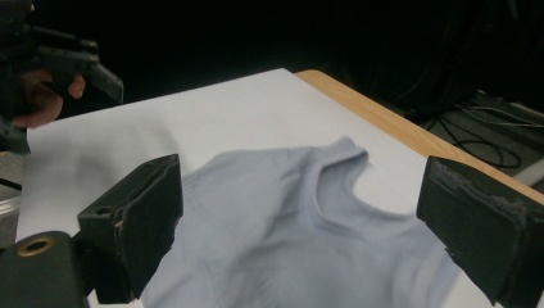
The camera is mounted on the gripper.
1. which of point 429,63 and point 107,82 does the camera see from farther away
I'd go with point 429,63.
2. Of the two, point 48,180 and point 467,112, which is closest to the camera?
Going with point 48,180.
3. What's the camera's distance to point 140,281? [m]
About 0.068m.
4. Is point 453,18 nearer the camera than point 335,190 is?
no
5. What is the true 3D distance from point 335,190 to point 453,18? [m]
Just about 1.290m.
6. What's the as-the-crow-flies distance from point 429,63 to point 48,180? [m]
Around 1.538m.
7. Measure how far point 140,281 and point 467,112 are from each other. [m]
They're about 2.165m apart.
